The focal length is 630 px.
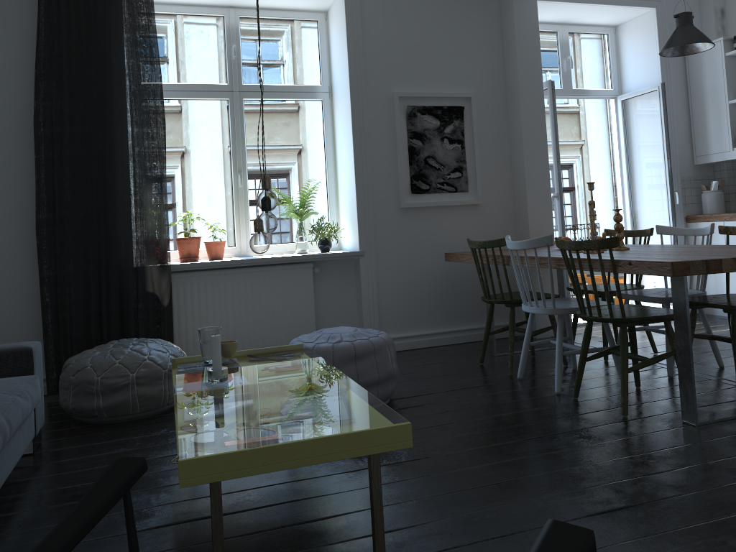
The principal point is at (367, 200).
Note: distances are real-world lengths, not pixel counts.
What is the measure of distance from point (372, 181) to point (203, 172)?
1309mm

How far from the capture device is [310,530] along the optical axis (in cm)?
197

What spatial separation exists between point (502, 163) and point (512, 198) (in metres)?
0.29

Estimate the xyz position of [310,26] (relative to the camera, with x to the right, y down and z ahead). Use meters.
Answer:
(-0.48, -1.43, 5.22)

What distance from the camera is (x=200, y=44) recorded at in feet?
16.2

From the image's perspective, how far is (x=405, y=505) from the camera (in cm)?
210

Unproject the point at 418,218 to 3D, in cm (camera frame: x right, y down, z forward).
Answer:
(39, 14, 488)

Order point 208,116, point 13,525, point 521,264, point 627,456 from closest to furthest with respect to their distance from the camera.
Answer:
point 13,525
point 627,456
point 521,264
point 208,116

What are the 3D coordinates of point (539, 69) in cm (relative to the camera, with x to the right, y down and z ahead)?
(137, -105, 507)

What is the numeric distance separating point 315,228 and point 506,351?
5.40ft

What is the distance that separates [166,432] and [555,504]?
1891mm

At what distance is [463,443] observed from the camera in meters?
2.68

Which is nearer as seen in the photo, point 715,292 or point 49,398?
point 49,398

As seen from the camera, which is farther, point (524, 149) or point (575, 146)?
point (575, 146)

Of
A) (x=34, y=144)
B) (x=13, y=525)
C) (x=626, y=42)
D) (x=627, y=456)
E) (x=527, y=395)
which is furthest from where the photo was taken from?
(x=626, y=42)

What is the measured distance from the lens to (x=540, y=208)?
16.4 feet

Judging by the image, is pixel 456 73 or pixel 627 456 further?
pixel 456 73

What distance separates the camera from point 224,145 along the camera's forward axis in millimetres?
4943

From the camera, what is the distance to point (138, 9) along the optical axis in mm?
4207

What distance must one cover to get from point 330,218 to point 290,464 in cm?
361

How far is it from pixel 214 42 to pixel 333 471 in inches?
140

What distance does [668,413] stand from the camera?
9.53 ft

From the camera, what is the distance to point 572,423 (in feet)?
9.34
